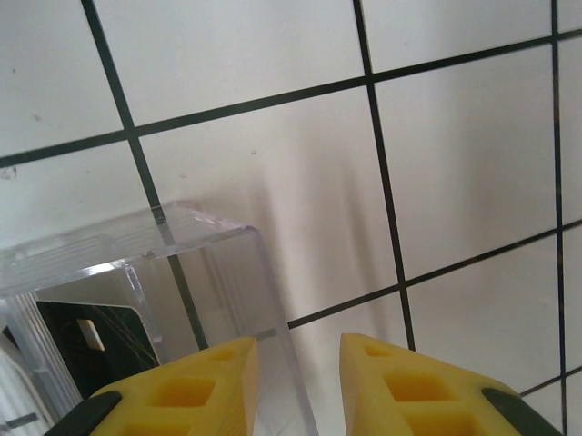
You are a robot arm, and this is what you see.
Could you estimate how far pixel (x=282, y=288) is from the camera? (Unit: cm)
Approx. 16.4 cm
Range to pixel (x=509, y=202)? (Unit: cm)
Approx. 18.7 cm
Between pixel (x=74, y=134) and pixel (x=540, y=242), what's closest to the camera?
Pixel (x=74, y=134)
